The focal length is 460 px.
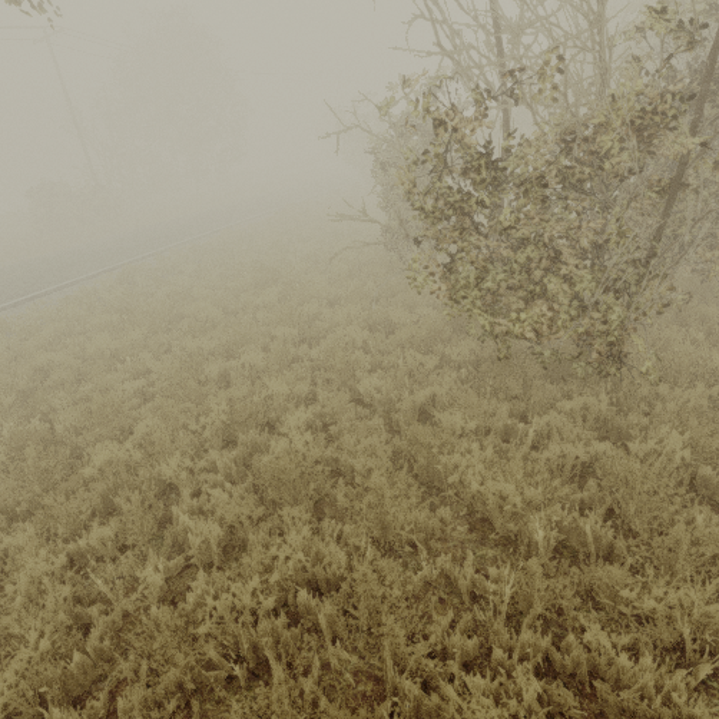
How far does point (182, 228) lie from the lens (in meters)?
22.9

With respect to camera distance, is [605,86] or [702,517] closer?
[702,517]

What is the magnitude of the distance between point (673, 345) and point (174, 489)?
7.12 meters

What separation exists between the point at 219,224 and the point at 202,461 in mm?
20586

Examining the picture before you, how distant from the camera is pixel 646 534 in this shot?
3.84m

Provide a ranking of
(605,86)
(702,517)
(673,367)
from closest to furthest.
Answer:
(702,517)
(605,86)
(673,367)

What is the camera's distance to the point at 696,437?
493 cm

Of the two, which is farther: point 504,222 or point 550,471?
point 550,471

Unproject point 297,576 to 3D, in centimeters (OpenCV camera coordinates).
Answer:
(-56, 187, 408)

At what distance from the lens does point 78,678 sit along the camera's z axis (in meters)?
3.49

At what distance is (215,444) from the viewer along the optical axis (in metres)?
6.02

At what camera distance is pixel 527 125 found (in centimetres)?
2318

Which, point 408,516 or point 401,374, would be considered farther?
point 401,374

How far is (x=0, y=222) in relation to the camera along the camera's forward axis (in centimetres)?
3179

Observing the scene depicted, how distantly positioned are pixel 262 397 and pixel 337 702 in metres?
3.79

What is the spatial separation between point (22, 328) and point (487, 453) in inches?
440

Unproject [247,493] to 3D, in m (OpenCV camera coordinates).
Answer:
(-1.26, 1.47, 5.10)

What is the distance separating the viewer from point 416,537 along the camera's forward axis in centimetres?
446

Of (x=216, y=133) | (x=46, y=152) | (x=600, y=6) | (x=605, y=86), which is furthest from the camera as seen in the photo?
(x=46, y=152)

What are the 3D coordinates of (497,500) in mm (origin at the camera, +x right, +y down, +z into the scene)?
(1254, 1285, 4454)

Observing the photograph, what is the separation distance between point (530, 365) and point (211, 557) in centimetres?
468

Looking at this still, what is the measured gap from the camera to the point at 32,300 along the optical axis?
13.6 m
